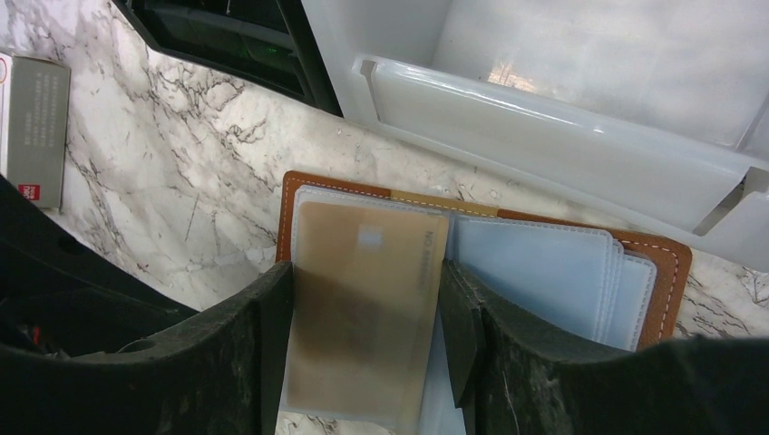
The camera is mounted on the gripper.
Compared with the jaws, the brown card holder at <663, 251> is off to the right.
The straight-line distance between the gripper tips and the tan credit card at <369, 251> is 0.010 metres.
